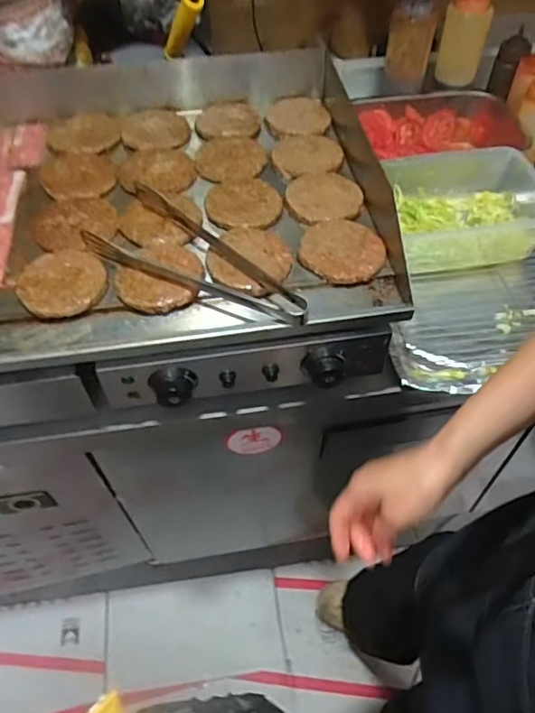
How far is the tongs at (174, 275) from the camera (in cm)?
63.4
